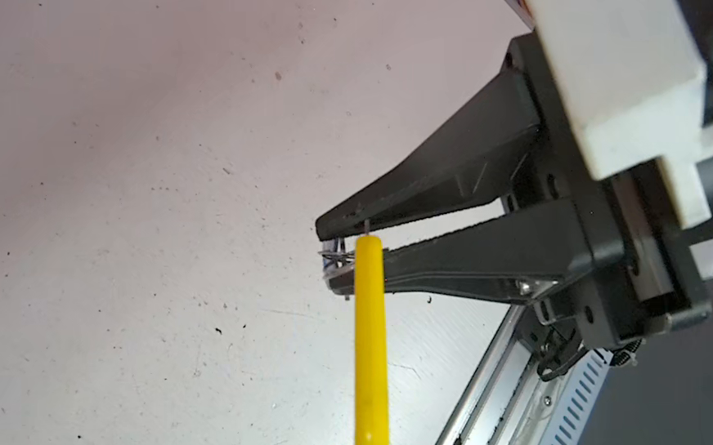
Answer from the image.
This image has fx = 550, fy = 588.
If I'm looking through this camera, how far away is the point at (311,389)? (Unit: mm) 464
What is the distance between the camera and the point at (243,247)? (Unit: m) 0.478
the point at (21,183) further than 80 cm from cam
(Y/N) N
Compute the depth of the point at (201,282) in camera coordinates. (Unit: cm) 45.6
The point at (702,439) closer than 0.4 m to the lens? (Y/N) N
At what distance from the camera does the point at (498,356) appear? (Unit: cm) 54.6
